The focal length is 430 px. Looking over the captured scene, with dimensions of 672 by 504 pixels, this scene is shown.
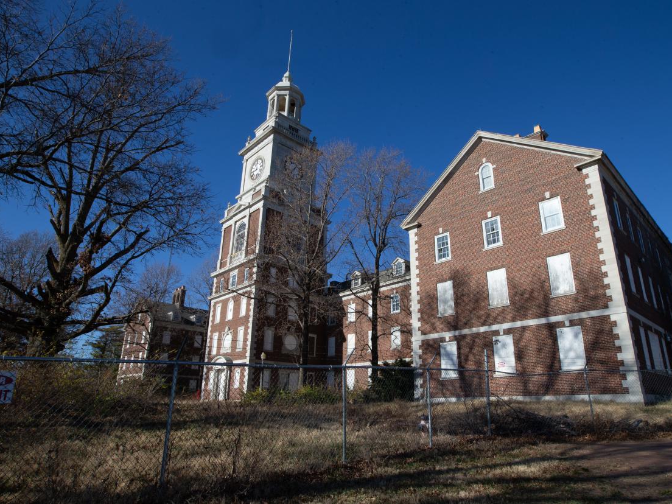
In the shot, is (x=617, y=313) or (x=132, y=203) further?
(x=617, y=313)

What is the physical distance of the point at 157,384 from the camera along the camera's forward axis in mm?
13373

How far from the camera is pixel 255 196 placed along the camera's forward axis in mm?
41913

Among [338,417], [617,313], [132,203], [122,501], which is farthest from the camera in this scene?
[617,313]

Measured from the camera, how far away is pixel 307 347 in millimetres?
24325

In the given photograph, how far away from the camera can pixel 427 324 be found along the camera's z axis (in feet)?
78.7

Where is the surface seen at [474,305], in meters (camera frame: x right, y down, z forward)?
(7.09, 2.73, 22.13)

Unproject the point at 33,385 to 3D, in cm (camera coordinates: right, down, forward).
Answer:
(-636, 280, 886)

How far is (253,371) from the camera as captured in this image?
1399 inches

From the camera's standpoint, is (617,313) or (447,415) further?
(617,313)

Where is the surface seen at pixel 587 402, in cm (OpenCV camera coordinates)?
(972, 580, 1681)

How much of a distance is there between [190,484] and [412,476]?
363cm

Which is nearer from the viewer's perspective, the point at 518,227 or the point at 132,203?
the point at 132,203

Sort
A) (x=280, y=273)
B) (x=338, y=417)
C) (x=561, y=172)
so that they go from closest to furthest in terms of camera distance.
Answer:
(x=338, y=417) < (x=561, y=172) < (x=280, y=273)

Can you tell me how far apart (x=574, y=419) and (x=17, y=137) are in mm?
15089

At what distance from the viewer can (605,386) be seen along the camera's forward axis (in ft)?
56.4

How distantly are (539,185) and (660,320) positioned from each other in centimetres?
952

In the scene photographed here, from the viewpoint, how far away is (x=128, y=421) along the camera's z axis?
1154 centimetres

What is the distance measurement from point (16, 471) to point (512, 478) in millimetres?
7470

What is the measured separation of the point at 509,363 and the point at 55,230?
62.9 ft

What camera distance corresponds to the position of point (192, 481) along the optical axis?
620 cm

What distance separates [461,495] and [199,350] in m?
51.8

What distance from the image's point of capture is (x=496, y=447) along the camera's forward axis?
9.74 m
